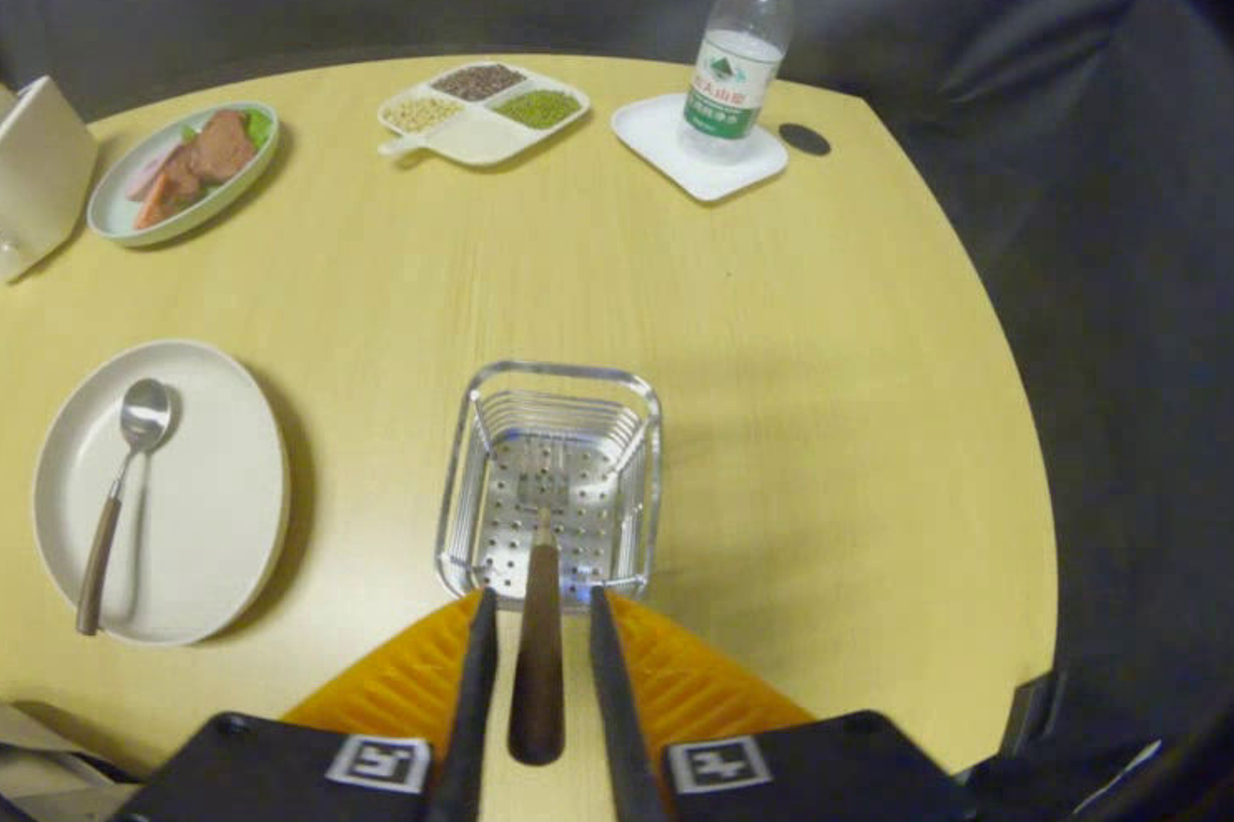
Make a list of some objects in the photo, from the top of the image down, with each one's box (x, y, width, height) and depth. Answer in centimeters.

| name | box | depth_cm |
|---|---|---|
| white divided tray | [376, 60, 216, 106] | 41.1 |
| sliced meat | [193, 110, 63, 75] | 38.4 |
| sliced meat | [161, 136, 40, 64] | 36.8 |
| white round plate | [32, 339, 256, 307] | 26.4 |
| metal wire basket | [436, 361, 226, 251] | 29.2 |
| spoon with wooden handle | [77, 378, 96, 258] | 28.1 |

